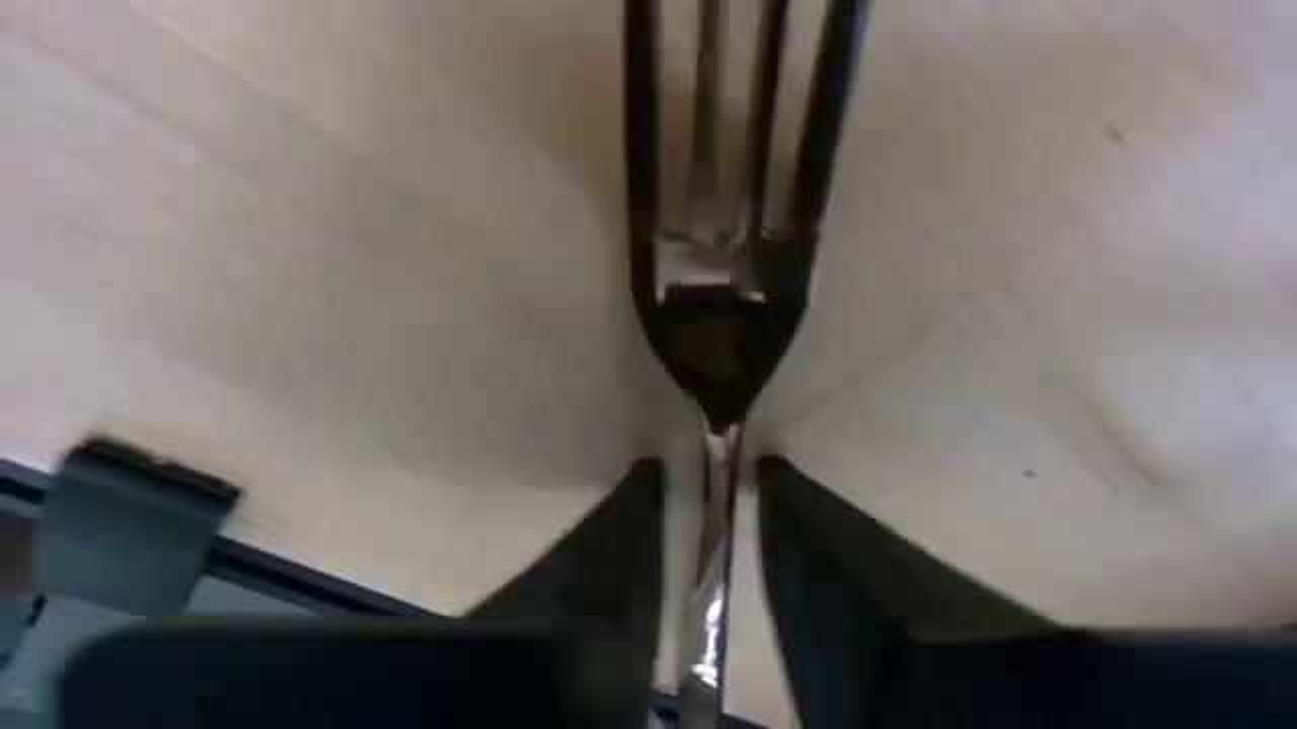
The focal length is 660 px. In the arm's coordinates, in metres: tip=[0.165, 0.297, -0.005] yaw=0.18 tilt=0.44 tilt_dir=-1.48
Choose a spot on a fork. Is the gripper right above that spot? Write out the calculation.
Fork: at (714, 304)
Going straight down, the gripper lands at: (715, 480)
Error right in the picture: about -0.002 m
Error up in the picture: about 0.042 m
Picture right, in the arm's axes = (cos(yaw), sin(yaw)) = (cos(0.18), sin(0.18)) = (0.984, 0.179)
Picture up, in the arm's axes = (-sin(yaw), cos(yaw)) = (-0.179, 0.984)
Move = error right * picture right + error up * picture up = -0.002 * (0.984, 0.179) + 0.042 * (-0.179, 0.984) = (-0.009, 0.041) m
Target = tip + move = (0.165, 0.297) + (-0.009, 0.041) = (0.156, 0.338) m
Length of the move = sqrt((-0.009)^2 + 0.041^2) = 0.042 m
Lined up (within 0.02 m)? 0.042 >= 0.02, so no
